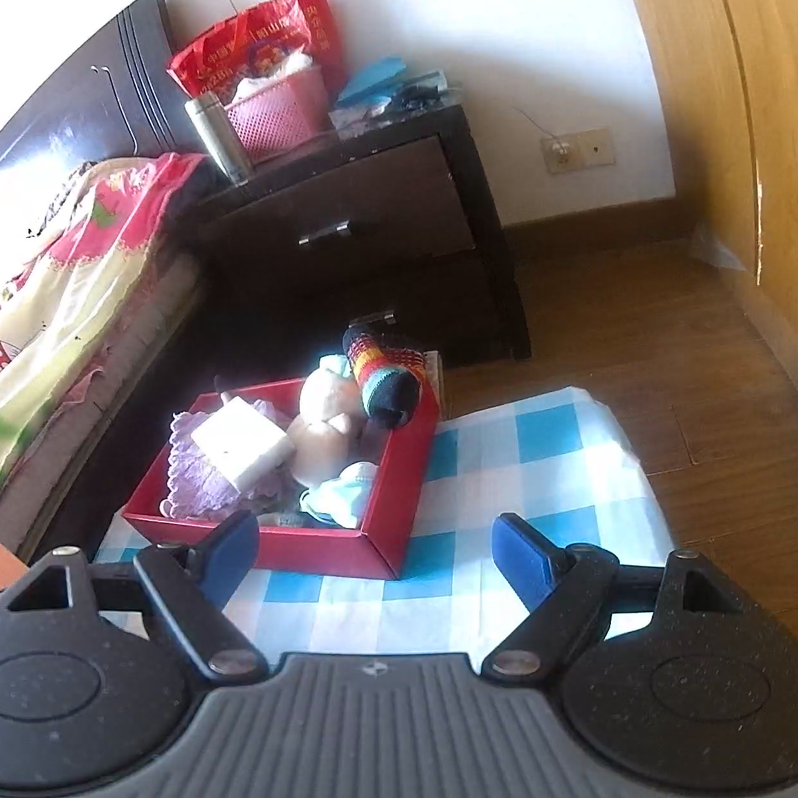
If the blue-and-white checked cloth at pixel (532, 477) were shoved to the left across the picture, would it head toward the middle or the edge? The middle
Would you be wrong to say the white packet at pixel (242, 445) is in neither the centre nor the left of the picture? Yes
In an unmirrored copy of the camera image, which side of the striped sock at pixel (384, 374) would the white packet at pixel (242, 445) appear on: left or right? Left
